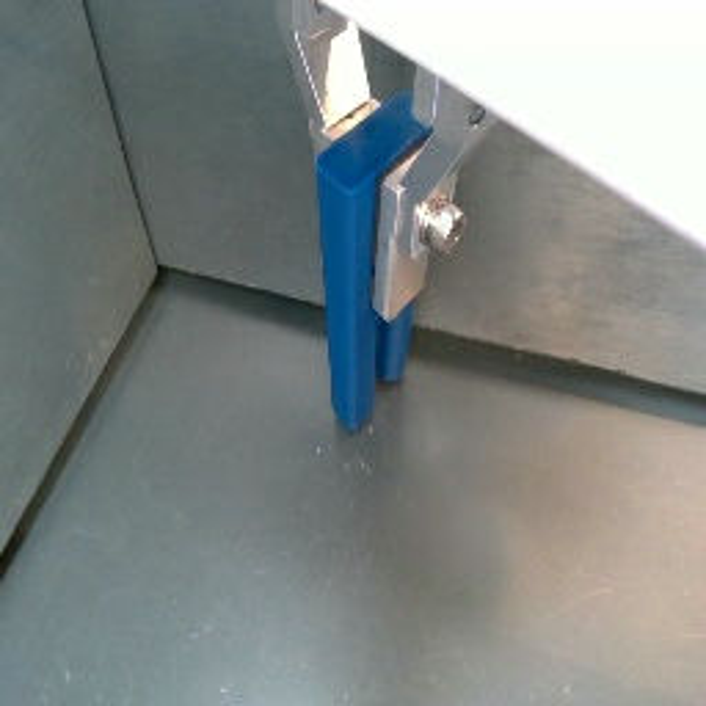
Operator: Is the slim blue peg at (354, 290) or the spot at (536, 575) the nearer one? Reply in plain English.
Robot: Of the slim blue peg at (354, 290) and the spot at (536, 575), the camera is closer to the slim blue peg at (354, 290).
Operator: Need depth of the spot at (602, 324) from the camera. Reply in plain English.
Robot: Relative to the camera, the spot at (602, 324) sits at a depth of 187 mm.
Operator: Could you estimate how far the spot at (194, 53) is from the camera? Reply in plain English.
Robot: The estimated depth of the spot at (194, 53) from the camera is 222 mm.
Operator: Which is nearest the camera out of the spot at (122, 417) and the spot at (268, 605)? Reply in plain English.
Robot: In the comparison between the spot at (122, 417) and the spot at (268, 605), the closer to the camera is the spot at (268, 605).
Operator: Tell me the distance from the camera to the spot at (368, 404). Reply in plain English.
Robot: The distance from the camera to the spot at (368, 404) comes out to 189 mm.
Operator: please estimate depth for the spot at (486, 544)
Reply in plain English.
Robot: The camera sees the spot at (486, 544) at a depth of 170 mm.
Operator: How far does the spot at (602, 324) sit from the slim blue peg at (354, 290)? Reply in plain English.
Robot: The spot at (602, 324) lies at a distance from the slim blue peg at (354, 290) of about 119 mm.
